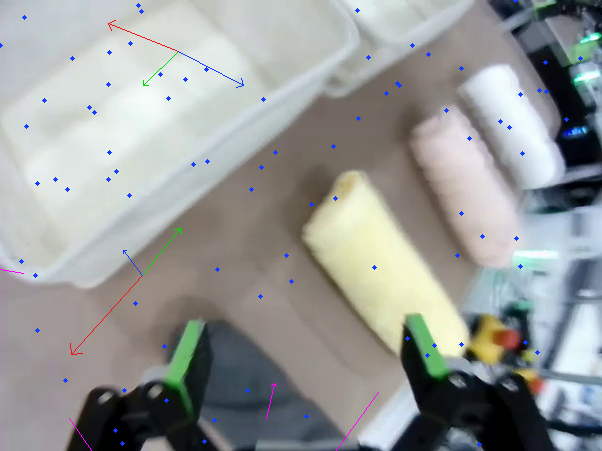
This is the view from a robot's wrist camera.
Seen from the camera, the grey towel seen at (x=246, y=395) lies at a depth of 24.8 cm.
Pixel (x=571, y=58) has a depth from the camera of 107.1 cm.
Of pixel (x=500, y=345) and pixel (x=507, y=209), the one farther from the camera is pixel (x=500, y=345).
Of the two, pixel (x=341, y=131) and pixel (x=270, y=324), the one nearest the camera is pixel (x=270, y=324).
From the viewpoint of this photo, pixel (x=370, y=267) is 29.9 cm away.
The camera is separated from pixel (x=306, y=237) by 31.7 cm.
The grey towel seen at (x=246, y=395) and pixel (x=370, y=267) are 15.4 cm apart.
